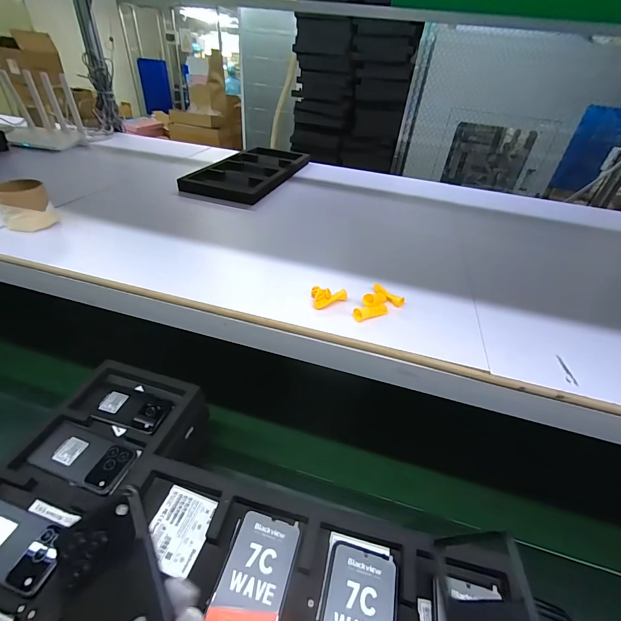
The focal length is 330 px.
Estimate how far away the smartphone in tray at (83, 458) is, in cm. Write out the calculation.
Opposite edges: (42, 441), (125, 474)
Actual span ≈ 14.8 cm
Apparent span = √((125 − 42)² + (474 − 441)²) = 89 px
Distance = focal length × actual span / apparent span = 330 × 14.8 / 89 = 54.9 cm
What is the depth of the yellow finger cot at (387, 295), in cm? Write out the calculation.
Opposite edges: (373, 287), (404, 304)
Actual span ≈ 5.9 cm
Apparent span = √((404 − 373)² + (304 − 287)²) = 35 px
Distance = focal length × actual span / apparent span = 330 × 5.9 / 35 = 55.6 cm
